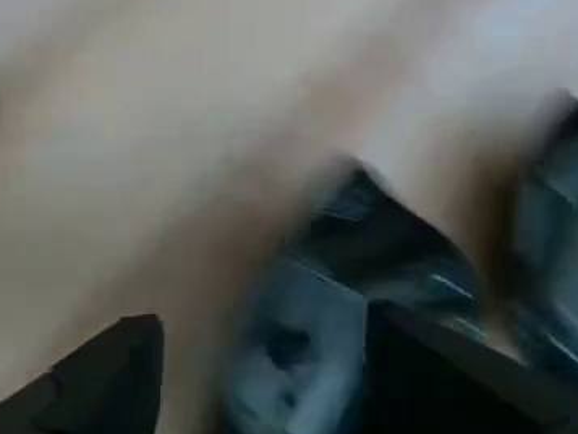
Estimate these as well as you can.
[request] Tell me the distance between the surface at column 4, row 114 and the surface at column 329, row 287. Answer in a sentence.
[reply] A string stretched from the surface at column 4, row 114 to the surface at column 329, row 287 would measure 8.1 cm.
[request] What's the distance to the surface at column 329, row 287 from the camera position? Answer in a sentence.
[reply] The distance from the camera to the surface at column 329, row 287 comes out to 12.8 cm.
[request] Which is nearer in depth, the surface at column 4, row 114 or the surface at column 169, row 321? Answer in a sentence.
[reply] For the surface at column 4, row 114 versus the surface at column 169, row 321, closer to the camera is the surface at column 4, row 114.
